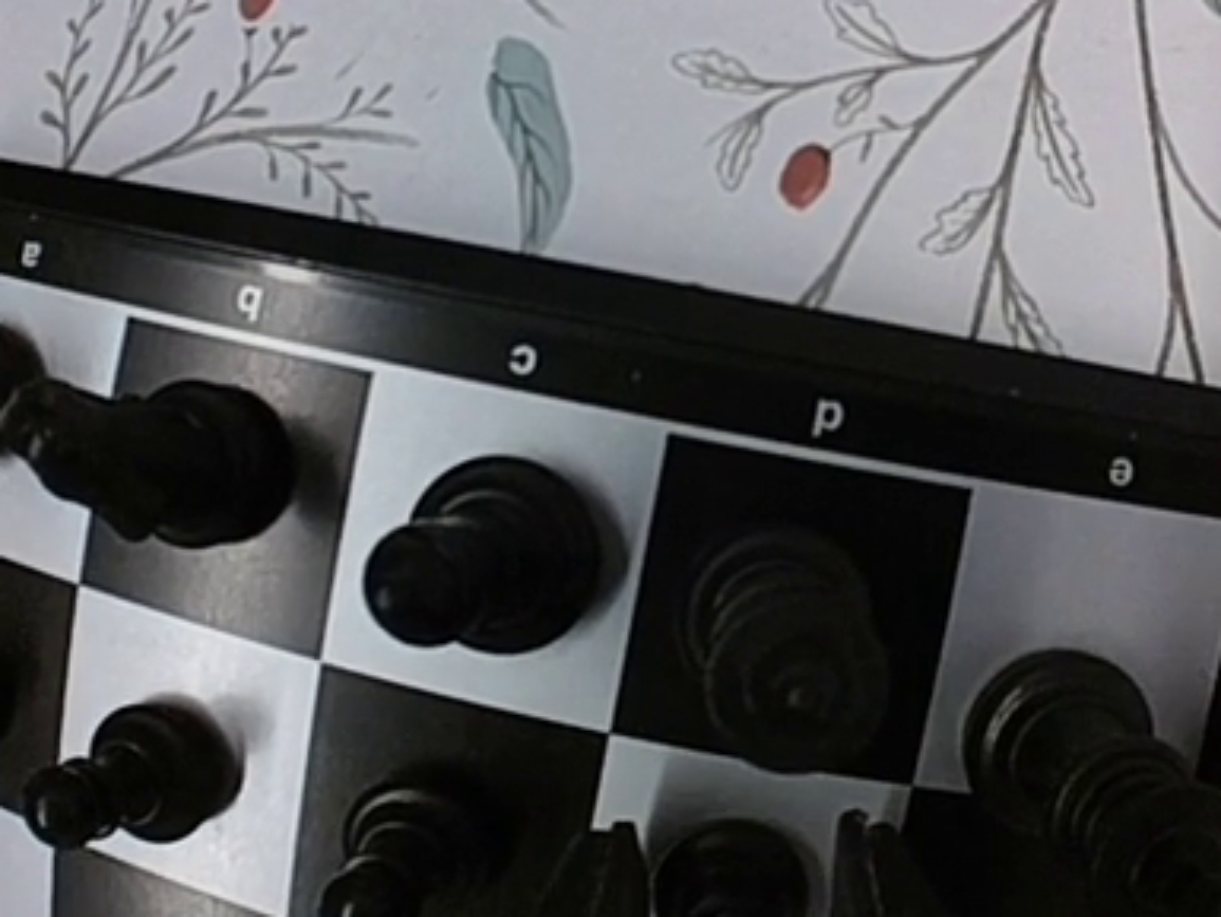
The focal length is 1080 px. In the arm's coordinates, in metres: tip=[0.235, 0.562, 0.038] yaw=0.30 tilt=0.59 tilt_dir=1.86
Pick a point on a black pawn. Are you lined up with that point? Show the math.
Black pawn: at (731, 896)
Where the gripper would land: (732, 869)
Gap right in the picture ≈ -0.001 m
Gap up in the picture ≈ -0.003 m
Picture right, in the arm's axes = (cos(yaw), sin(yaw)) = (cos(0.30), sin(0.30)) = (0.955, 0.296)
Picture up, in the arm's axes = (-sin(yaw), cos(yaw)) = (-0.296, 0.955)
Move = gap right * picture right + gap up * picture up = -0.001 * (0.955, 0.296) + (-0.003) * (-0.296, 0.955) = (0.000, -0.003) m
Target = tip + move = (0.235, 0.562) + (0.000, -0.003) = (0.235, 0.559) m
Length of the move = sqrt(0.000^2 + (-0.003)^2) = 0.003 m
Lined up (within 0.02 m)? 0.003 < 0.02, so yes
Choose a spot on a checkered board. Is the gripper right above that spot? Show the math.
Checkered board: at (1203, 537)
Where the gripper would land: (732, 869)
Gap right in the picture ≈ 0.051 m
Gap up in the picture ≈ 0.029 m
Picture right, in the arm's axes = (cos(yaw), sin(yaw)) = (cos(0.30), sin(0.30)) = (0.955, 0.296)
Picture up, in the arm's axes = (-sin(yaw), cos(yaw)) = (-0.296, 0.955)
Move = gap right * picture right + gap up * picture up = 0.051 * (0.955, 0.296) + 0.029 * (-0.296, 0.955) = (0.040, 0.043) m
Target = tip + move = (0.235, 0.562) + (0.040, 0.043) = (0.275, 0.605) m
Length of the move = sqrt(0.040^2 + 0.043^2) = 0.059 m
Lined up (within 0.02 m)? 0.059 >= 0.02, so no
